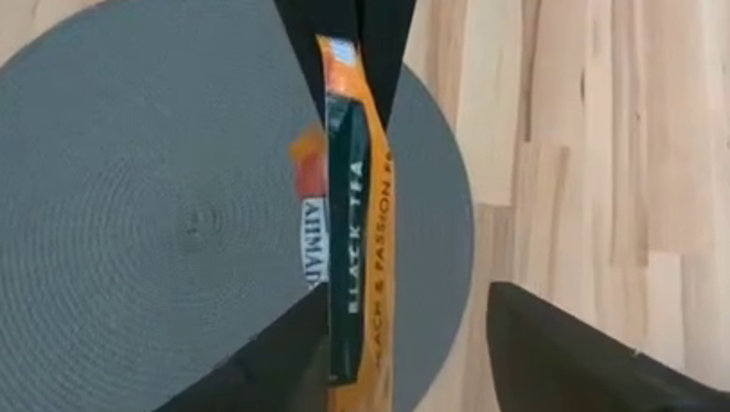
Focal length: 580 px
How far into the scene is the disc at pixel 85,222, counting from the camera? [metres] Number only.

0.389

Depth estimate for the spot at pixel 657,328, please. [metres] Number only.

0.380

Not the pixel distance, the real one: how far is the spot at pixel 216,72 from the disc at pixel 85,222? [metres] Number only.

0.138

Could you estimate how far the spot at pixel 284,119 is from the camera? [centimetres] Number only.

41.4

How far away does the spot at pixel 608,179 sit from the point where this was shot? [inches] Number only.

16.2

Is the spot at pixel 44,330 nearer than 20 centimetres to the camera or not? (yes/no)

No

